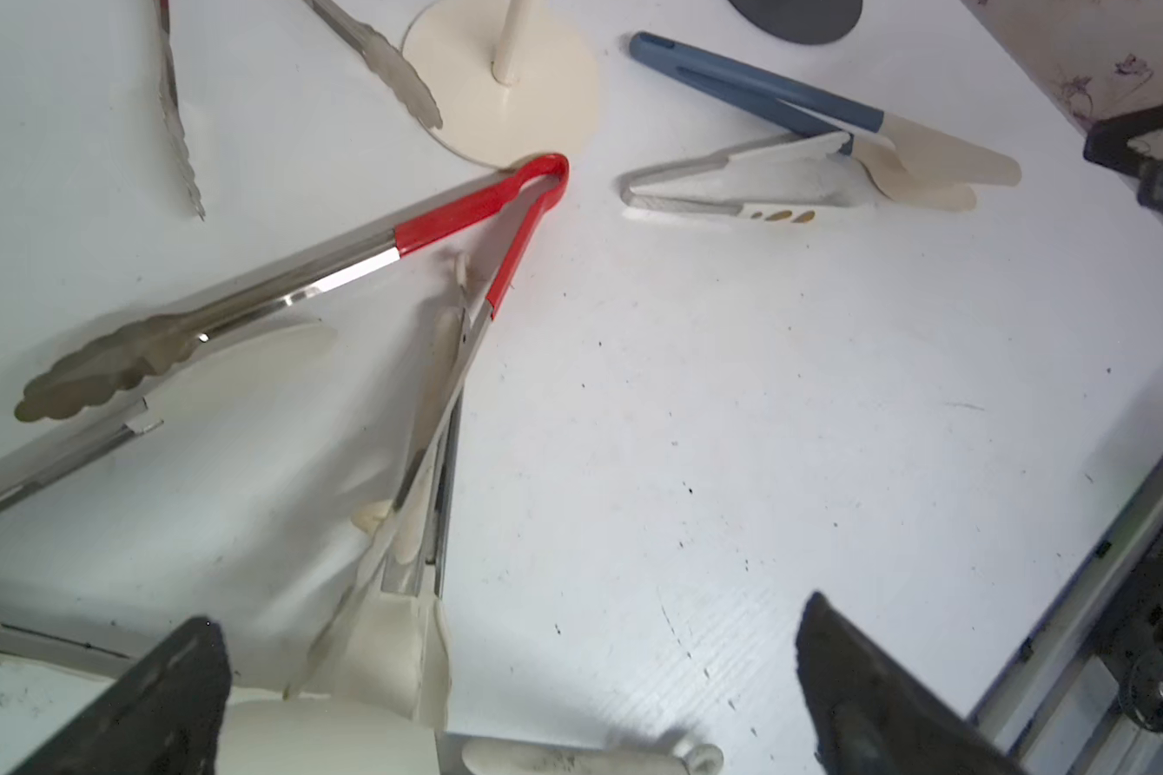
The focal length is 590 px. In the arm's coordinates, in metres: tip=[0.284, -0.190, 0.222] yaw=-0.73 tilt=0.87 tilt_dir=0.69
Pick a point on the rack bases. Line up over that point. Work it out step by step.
Rack bases: at (505, 80)
Going straight down, the gripper lands at: (443, 592)
Offset right in the picture ~ 0.028 m
Offset up in the picture ~ 0.293 m
Picture right, in the arm's axes = (cos(yaw), sin(yaw)) = (cos(-0.73), sin(-0.73)) = (0.745, -0.667)
Picture up, in the arm's axes = (-sin(yaw), cos(yaw)) = (0.667, 0.745)
Move = offset right * picture right + offset up * picture up = 0.028 * (0.745, -0.667) + 0.293 * (0.667, 0.745) = (0.216, 0.200) m
New position = tip + move = (0.284, -0.190) + (0.216, 0.200) = (0.500, 0.010) m
Distance to move = sqrt(0.216**2 + 0.200**2) = 0.294 m
Lined up before the move (within 0.02 m)? 0.294 >= 0.02, so no
